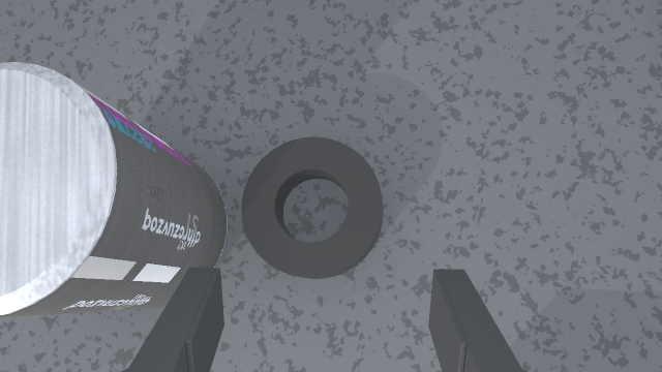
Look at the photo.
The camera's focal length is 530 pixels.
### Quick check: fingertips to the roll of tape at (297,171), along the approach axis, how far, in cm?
8.5 cm.

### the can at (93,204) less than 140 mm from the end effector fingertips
Yep.

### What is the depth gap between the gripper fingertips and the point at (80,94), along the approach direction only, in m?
0.016 m.

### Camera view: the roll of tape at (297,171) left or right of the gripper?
Left.

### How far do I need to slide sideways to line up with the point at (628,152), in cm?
Right: 13.4 cm.

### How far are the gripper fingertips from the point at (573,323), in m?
0.127 m.

